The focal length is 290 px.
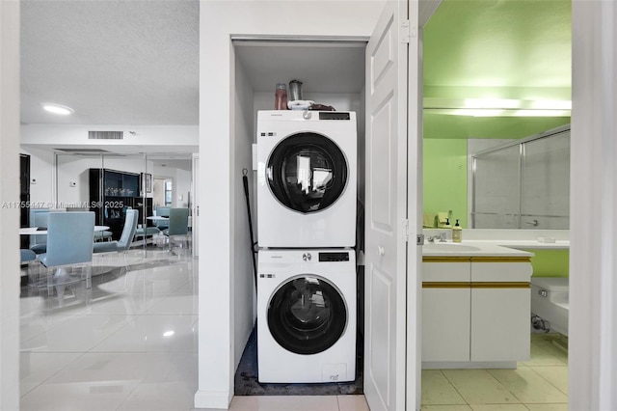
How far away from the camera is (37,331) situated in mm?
2893

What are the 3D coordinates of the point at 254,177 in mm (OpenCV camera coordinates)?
(-512, -272, 2787)

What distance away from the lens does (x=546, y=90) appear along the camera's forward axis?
8.73 feet

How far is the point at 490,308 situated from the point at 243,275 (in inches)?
74.8

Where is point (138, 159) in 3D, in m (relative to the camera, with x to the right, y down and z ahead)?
(-4.09, -1.10, 6.99)

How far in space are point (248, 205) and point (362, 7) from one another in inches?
62.3

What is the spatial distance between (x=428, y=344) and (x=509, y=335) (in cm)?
61

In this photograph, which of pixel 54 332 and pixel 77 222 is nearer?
pixel 54 332

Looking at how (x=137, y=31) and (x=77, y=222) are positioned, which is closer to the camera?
(x=137, y=31)

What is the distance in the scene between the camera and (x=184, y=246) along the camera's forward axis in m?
7.75

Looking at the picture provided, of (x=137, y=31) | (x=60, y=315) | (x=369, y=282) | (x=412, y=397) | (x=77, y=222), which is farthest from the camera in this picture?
(x=77, y=222)

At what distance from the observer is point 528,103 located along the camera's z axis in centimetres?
264

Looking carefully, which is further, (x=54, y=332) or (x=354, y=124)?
(x=54, y=332)

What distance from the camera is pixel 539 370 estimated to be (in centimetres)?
226

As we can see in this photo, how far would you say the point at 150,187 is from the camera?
23.7 ft

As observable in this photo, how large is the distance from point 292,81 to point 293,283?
1625 mm

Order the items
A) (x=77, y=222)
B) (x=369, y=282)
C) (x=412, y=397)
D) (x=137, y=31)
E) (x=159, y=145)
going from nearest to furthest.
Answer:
(x=412, y=397) → (x=369, y=282) → (x=137, y=31) → (x=77, y=222) → (x=159, y=145)

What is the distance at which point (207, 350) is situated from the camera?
181 centimetres

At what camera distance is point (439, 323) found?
218 centimetres

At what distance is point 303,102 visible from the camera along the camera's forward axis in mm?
2133

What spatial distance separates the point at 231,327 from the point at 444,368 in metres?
1.72

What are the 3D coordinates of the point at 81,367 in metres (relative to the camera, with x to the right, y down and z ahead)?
(-1.79, 1.27, 2.29)

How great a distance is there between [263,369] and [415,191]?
1594mm
